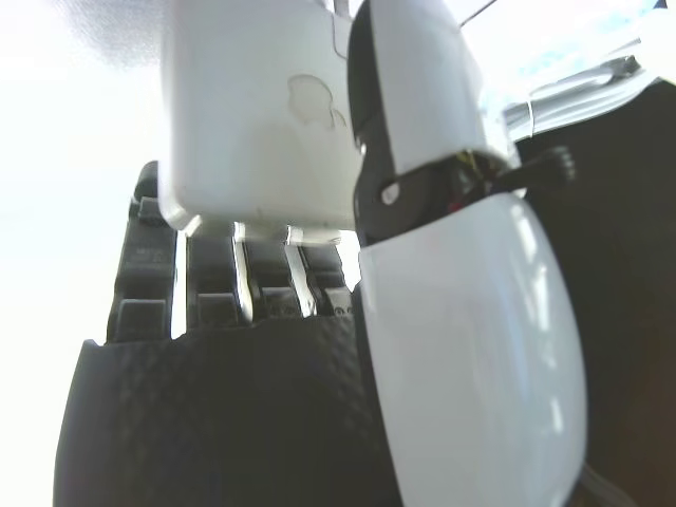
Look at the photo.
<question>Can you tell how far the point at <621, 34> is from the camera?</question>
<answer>Approx. 156 millimetres.</answer>
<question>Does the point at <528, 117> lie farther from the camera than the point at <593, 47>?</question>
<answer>Yes.</answer>
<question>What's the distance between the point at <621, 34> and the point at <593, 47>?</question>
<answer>Approx. 12 millimetres.</answer>
